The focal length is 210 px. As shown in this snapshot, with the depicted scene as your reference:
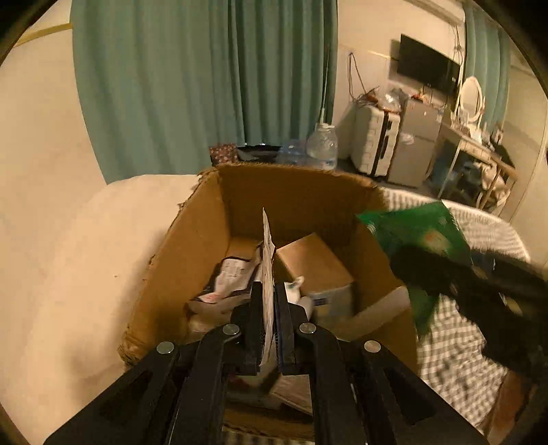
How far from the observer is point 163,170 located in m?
0.818

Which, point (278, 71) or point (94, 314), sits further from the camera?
point (278, 71)

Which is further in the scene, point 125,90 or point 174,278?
point 125,90

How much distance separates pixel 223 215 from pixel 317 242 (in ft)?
0.465

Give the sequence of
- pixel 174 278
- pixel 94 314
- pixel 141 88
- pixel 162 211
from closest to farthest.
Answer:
pixel 174 278, pixel 94 314, pixel 162 211, pixel 141 88

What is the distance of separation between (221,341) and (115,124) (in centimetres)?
76.9

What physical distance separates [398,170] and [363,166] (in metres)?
0.322

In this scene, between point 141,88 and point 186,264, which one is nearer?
point 186,264

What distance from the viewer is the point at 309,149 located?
1.419m

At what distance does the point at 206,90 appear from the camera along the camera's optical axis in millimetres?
1136

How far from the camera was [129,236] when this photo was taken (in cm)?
35.9

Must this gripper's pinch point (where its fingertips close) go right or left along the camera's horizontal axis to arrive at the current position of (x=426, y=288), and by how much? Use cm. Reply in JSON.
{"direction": "right", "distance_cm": 7.3}

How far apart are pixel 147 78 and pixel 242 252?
78.3 centimetres

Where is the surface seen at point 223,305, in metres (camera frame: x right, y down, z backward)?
(-0.041, 0.068, -0.191)

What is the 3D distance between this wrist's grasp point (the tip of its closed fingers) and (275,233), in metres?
0.196

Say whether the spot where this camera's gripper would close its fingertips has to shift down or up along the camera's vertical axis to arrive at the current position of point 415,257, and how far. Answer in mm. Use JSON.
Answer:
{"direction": "up", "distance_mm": 24}

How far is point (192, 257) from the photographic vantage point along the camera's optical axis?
22.3 cm

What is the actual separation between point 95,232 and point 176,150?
646 mm

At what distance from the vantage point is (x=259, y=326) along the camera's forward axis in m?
0.084

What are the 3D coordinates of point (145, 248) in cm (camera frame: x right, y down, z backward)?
(-22.3, 2.6, -34.3)

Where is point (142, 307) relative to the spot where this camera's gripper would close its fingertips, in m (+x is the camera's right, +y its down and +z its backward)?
(-0.097, 0.023, -0.008)

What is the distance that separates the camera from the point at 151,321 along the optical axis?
14.8cm

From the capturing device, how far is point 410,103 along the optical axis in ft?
3.484

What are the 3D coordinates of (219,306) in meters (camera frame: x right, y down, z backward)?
(-0.045, 0.071, -0.193)

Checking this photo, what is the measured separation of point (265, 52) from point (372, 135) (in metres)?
1.122

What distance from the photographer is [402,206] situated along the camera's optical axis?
1.272ft

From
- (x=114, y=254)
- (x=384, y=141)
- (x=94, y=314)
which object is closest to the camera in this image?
(x=94, y=314)
